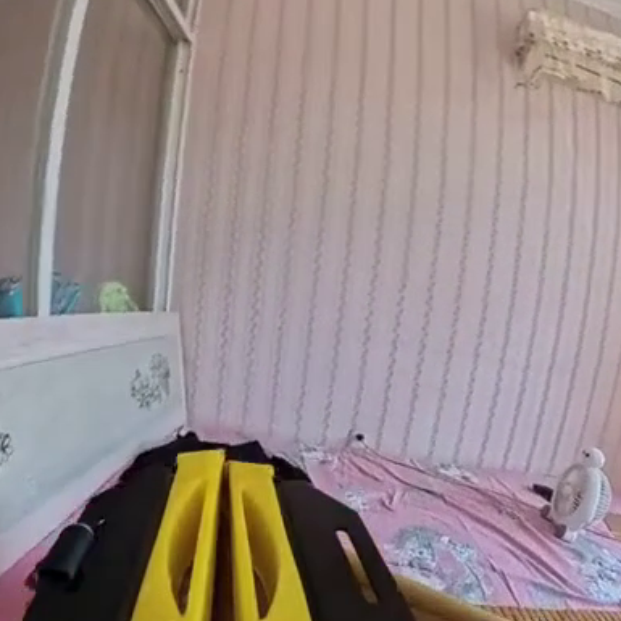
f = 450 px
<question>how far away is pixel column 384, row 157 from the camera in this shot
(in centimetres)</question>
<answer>201 cm</answer>
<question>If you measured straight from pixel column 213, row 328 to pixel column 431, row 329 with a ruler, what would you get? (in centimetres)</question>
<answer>95 cm</answer>
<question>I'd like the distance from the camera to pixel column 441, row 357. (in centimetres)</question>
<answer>199 cm</answer>
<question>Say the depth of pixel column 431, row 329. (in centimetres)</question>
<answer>200 cm</answer>
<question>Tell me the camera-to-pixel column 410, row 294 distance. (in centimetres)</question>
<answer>200 cm</answer>
